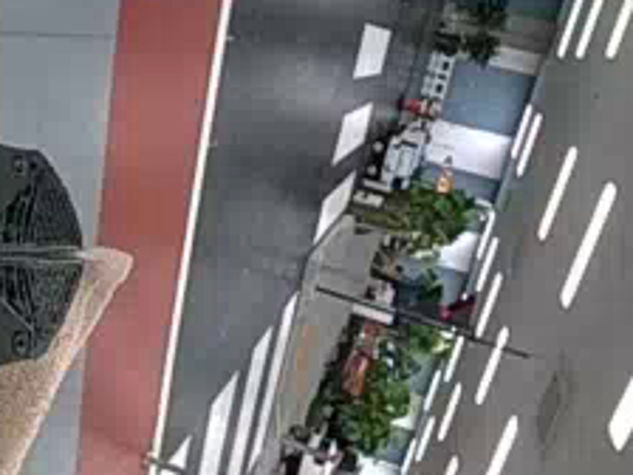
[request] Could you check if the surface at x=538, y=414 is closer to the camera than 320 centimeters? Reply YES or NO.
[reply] NO
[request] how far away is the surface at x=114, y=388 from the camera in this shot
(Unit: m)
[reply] 2.825 meters
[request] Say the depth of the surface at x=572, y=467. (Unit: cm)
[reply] 466.4 centimeters
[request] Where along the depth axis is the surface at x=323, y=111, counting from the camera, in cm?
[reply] 545.7 centimeters
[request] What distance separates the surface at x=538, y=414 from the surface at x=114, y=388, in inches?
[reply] 176.9 inches
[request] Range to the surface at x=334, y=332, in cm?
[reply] 1078.2 centimeters
